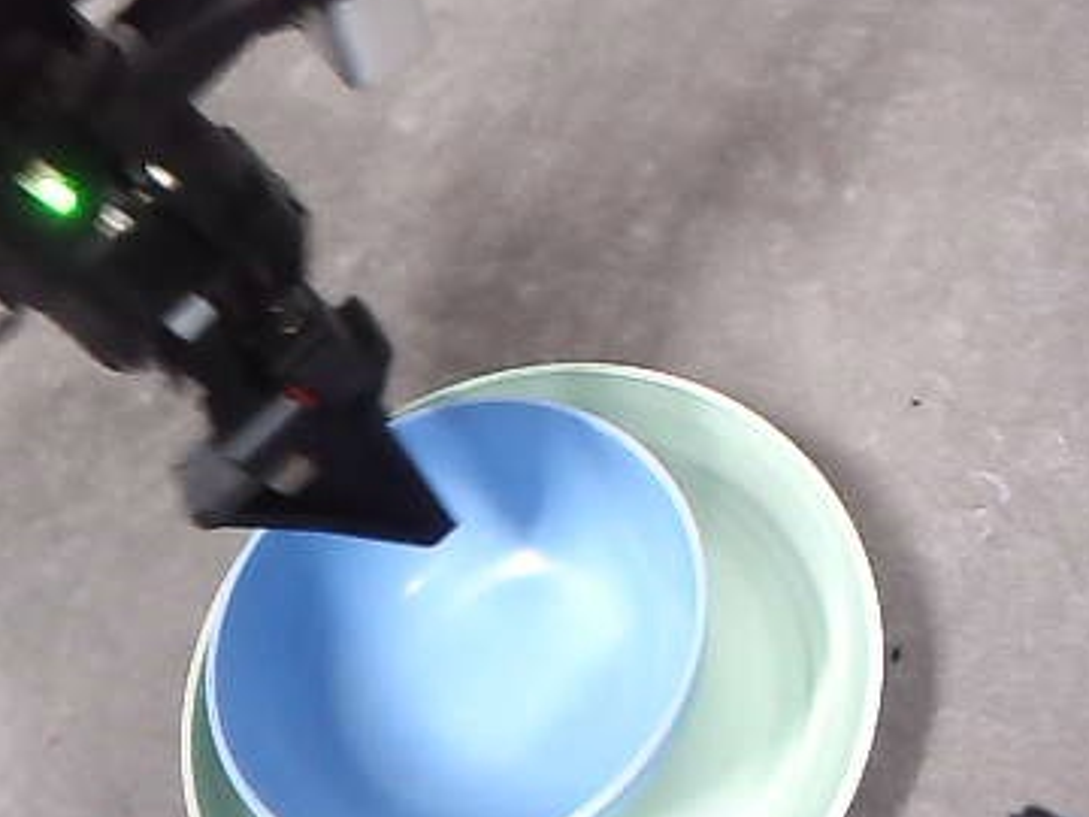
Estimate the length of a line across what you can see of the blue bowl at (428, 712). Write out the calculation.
Physical span ≈ 13.9 cm
Edge pixels: (259, 813), (669, 478)
Span in pixels = √((669 − 259)² + (813 − 478)²) = 529 px
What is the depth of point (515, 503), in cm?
40.8
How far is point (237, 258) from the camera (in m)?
0.30
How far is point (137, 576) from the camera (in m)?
0.46
